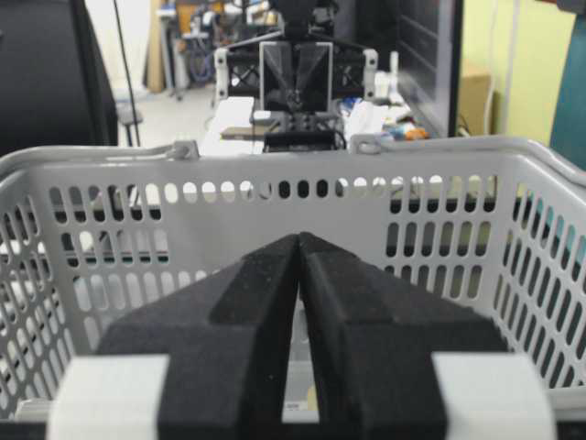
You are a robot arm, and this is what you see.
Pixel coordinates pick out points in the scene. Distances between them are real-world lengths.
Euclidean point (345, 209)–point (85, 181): 18 cm
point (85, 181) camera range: 41 cm
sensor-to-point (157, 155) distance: 42 cm
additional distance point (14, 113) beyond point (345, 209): 54 cm
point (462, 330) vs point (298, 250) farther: Point (298, 250)
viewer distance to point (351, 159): 42 cm
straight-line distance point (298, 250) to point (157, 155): 30 cm
